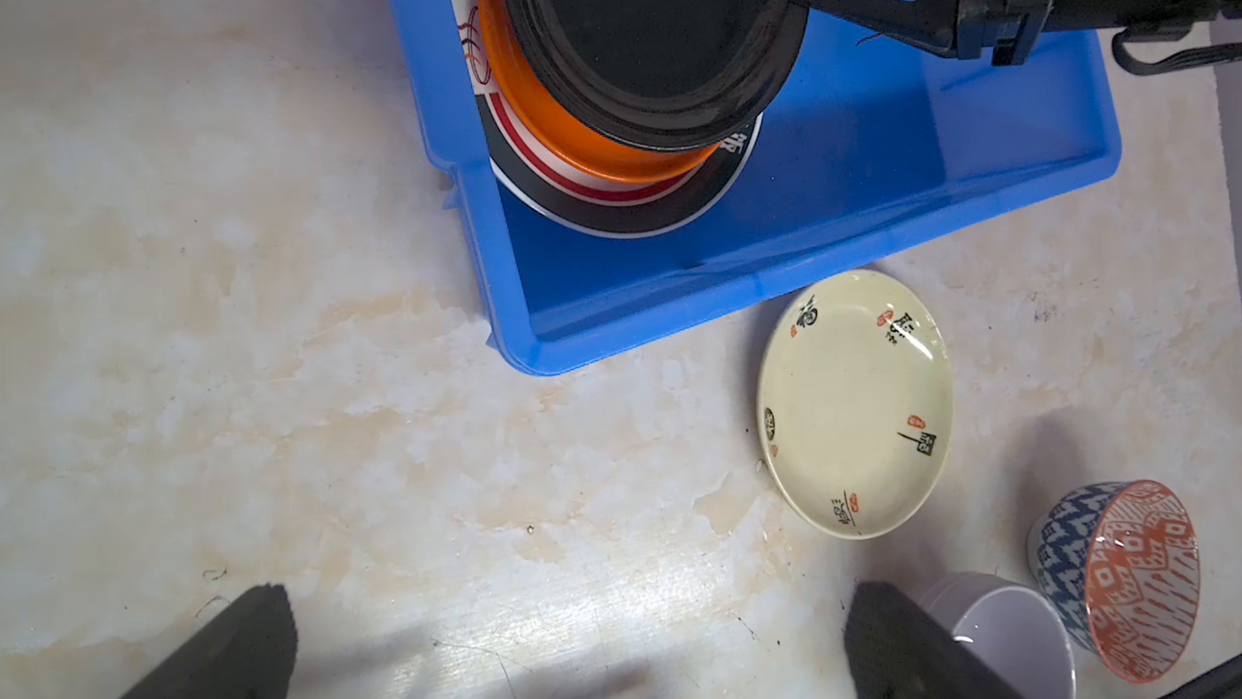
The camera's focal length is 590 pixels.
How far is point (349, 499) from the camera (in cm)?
27.8
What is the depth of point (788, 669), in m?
0.356
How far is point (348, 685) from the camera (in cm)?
27.5
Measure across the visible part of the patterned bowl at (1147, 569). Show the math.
Real span ~ 12.3 cm
Edges: (1074, 490), (1181, 652)
Apparent span = sqrt((1181 - 1074)**2 + (652 - 490)**2) = 194 px
